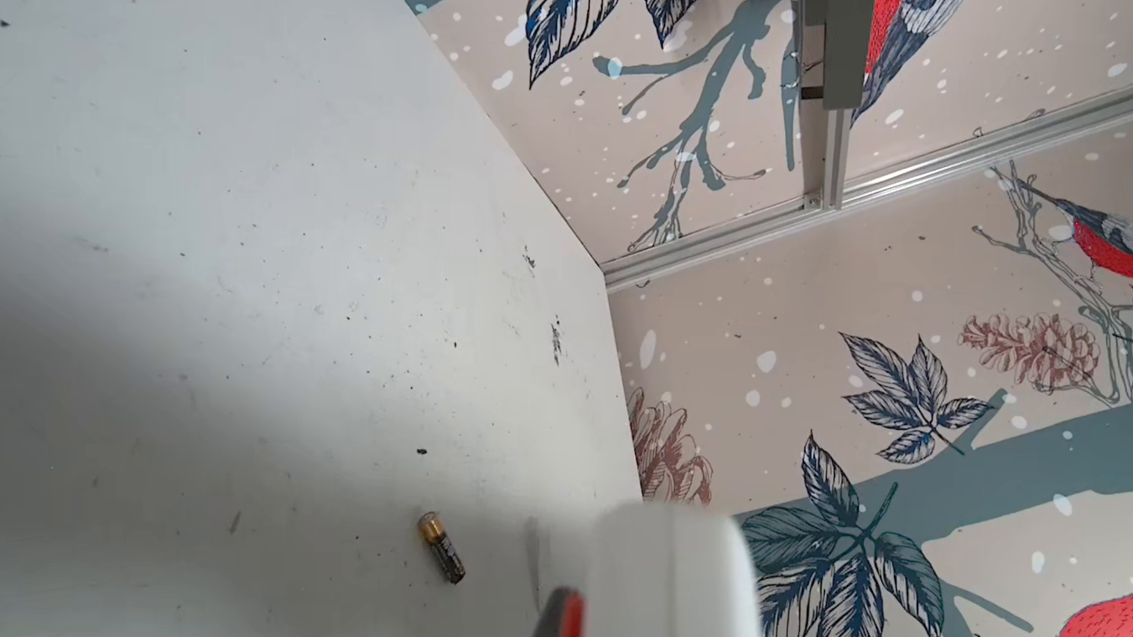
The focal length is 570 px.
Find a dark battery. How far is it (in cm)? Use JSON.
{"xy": [431, 528], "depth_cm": 32.5}
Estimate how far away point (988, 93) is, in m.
0.848
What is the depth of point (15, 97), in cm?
18.5
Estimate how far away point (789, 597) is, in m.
0.791
